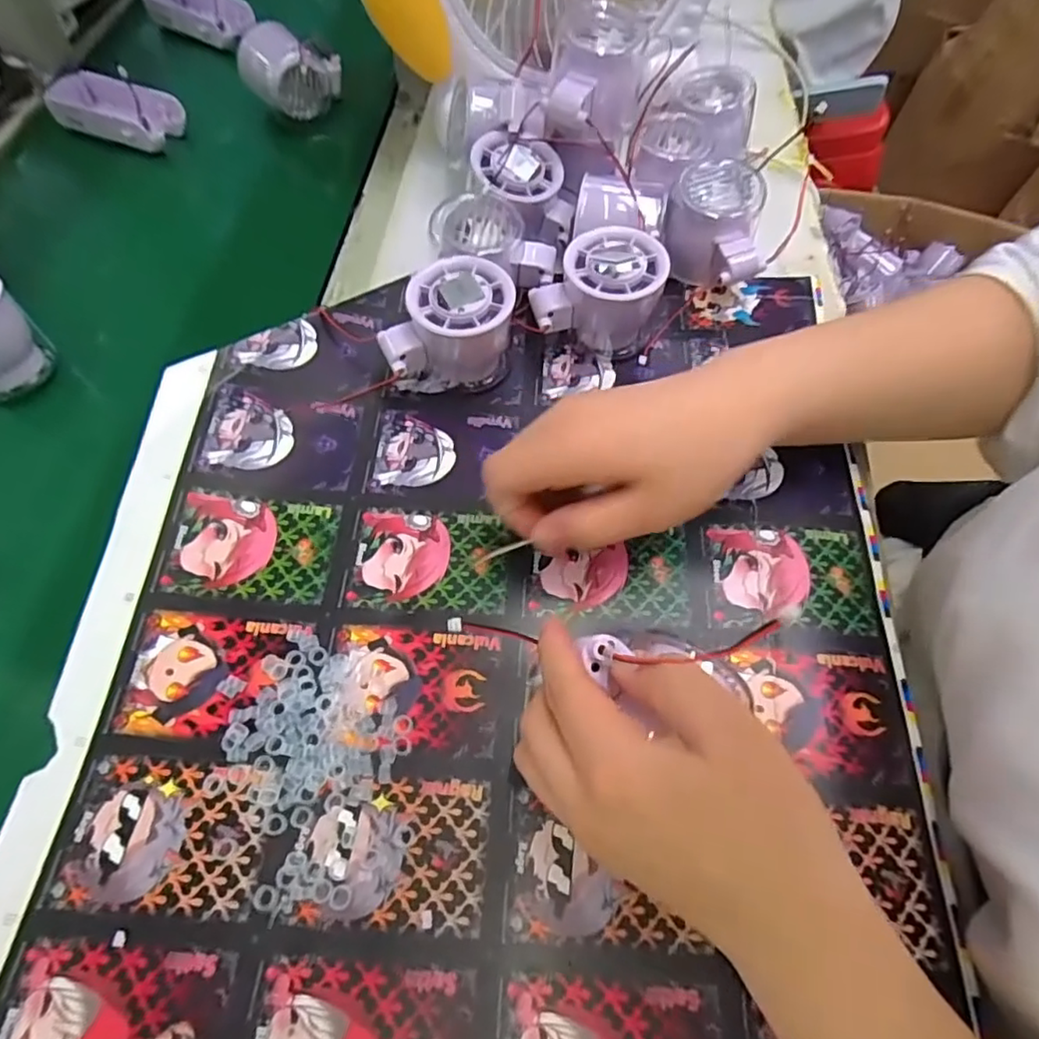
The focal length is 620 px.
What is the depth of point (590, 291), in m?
0.349
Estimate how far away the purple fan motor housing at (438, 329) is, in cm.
36.1
